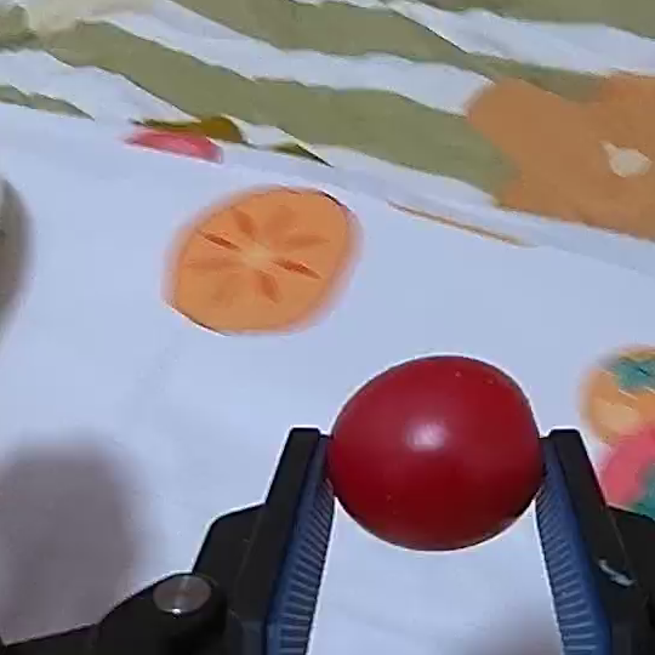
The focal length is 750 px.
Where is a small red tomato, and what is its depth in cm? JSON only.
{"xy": [434, 450], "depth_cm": 10.7}
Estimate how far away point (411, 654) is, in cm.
21.0
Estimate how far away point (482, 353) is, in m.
0.282
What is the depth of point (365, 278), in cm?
30.9
